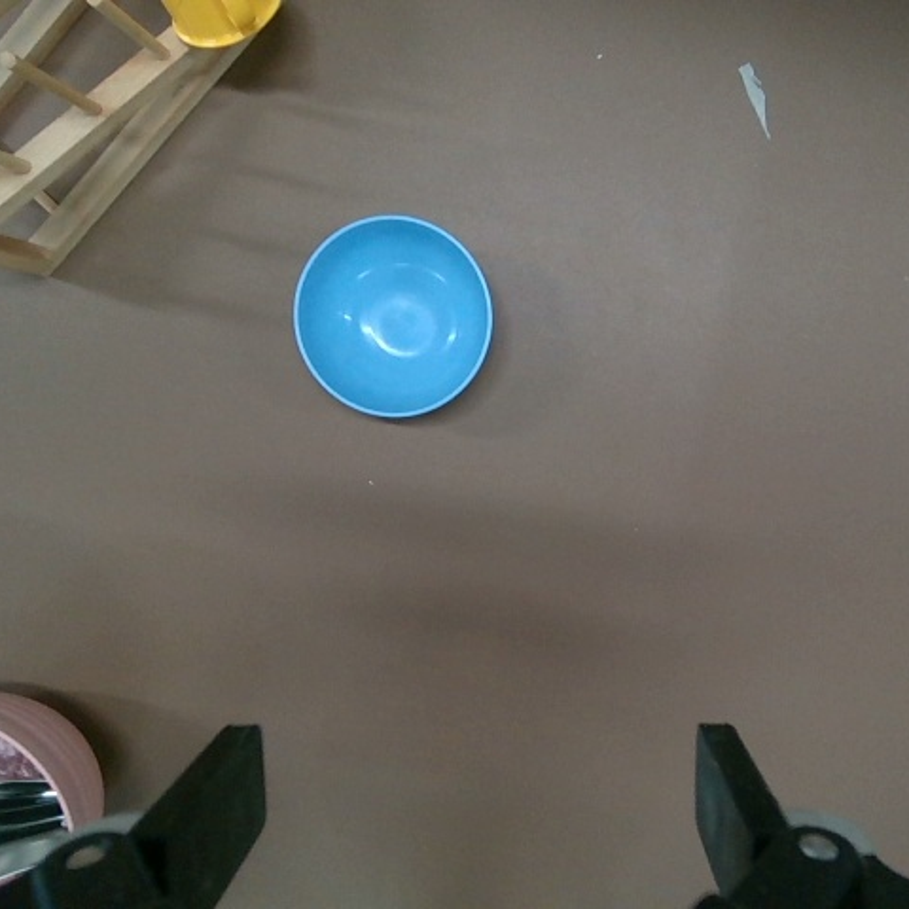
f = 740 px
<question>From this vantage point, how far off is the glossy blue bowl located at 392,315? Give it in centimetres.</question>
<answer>Depth: 53.5 centimetres.</answer>
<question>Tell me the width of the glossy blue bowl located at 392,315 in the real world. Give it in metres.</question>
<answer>It's about 0.138 metres across.</answer>
